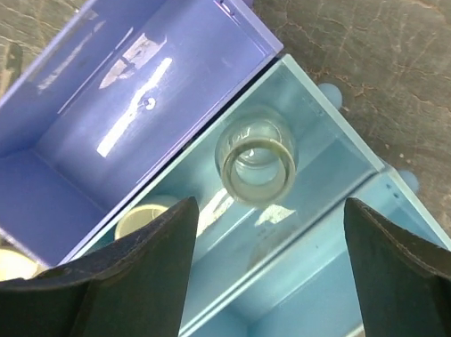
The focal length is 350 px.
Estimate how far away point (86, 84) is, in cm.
22.4
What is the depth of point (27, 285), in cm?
6.2
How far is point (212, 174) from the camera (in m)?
0.247
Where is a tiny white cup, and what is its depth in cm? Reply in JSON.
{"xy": [151, 208], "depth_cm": 20.9}
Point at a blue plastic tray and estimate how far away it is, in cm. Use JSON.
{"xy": [165, 44], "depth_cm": 22.2}
